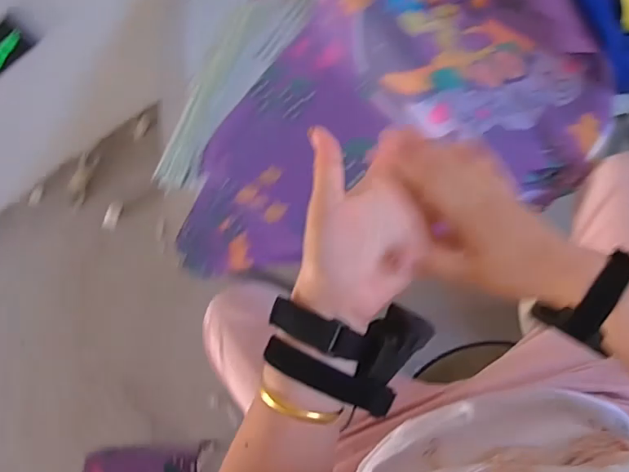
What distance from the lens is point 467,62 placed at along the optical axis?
69.3 centimetres

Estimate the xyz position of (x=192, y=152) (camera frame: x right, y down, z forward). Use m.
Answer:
(-0.210, -0.139, 0.822)

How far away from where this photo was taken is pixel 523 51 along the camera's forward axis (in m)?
0.672

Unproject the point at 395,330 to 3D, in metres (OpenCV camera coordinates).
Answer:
(0.058, 0.069, 0.358)

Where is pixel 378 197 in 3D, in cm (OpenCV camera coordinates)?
(4.5, -2.7, 35.5)

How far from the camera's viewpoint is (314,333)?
345 millimetres

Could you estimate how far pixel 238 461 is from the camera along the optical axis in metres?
0.340

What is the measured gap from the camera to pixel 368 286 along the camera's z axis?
1.138ft

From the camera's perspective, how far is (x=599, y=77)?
619 mm

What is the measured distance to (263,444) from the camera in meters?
0.337

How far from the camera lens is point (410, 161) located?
0.369m

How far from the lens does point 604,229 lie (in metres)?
0.502

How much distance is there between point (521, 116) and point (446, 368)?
1.173 feet
